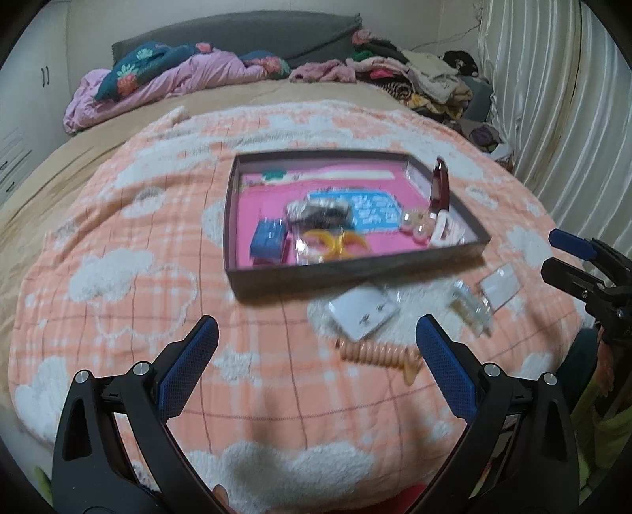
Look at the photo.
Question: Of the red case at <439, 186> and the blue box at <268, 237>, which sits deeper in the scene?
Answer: The red case.

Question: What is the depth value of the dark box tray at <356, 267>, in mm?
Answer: 213 mm.

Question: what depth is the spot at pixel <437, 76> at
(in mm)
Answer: 1251 mm.

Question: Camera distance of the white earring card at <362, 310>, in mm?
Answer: 200 mm.

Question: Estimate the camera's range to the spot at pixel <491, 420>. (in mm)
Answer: 41 mm.

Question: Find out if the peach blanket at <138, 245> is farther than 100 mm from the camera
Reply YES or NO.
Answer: YES.

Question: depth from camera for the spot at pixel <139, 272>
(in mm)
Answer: 214 mm.

